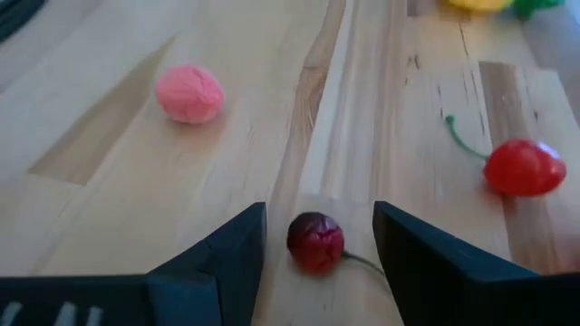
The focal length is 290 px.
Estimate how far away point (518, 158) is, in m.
0.115
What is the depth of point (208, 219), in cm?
12.3
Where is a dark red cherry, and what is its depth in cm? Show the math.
Pixel: (315, 242)
Edges: (315, 212), (315, 274)
Span in pixels = 274 - 212 = 62 px
Physical span: about 2.3 cm
Depth = focal length * physical span / span in pixels = 290 * 2.3 / 62 = 10.8 cm
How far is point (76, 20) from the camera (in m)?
0.207
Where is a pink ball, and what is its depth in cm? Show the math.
Pixel: (188, 93)
Edges: (156, 94), (223, 94)
Span in pixels = 223 - 156 = 67 px
Physical span: about 3.0 cm
Depth = focal length * physical span / span in pixels = 290 * 3.0 / 67 = 13.0 cm
